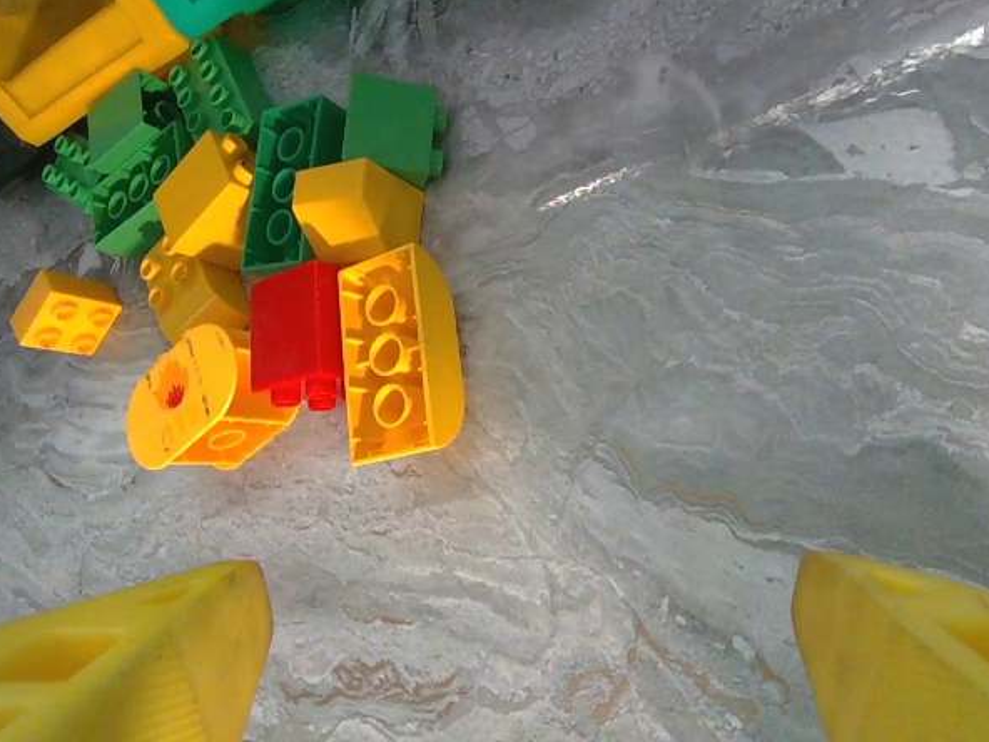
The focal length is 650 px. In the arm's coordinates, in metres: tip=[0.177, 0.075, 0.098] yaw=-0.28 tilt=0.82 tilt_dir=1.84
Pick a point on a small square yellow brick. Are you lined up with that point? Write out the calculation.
Small square yellow brick: at (64, 315)
Spot straight below the gripper: (698, 544)
Offset right in the image ≈ -0.276 m
Offset up in the image ≈ 0.099 m
Image right, in the arm's axes = (cos(yaw), sin(yaw)) = (cos(-0.28), sin(-0.28)) = (0.961, -0.276)
Image up, in the arm's axes = (-sin(yaw), cos(yaw)) = (0.276, 0.961)
Move = offset right * image right + offset up * image up = -0.276 * (0.961, -0.276) + 0.099 * (0.276, 0.961) = (-0.238, 0.171) m
New position = tip + move = (0.177, 0.075) + (-0.238, 0.171) = (-0.061, 0.246) m
Length of the move = sqrt((-0.238)^2 + 0.171^2) = 0.293 m
Lined up (within 0.02 m)? 0.293 >= 0.02, so no
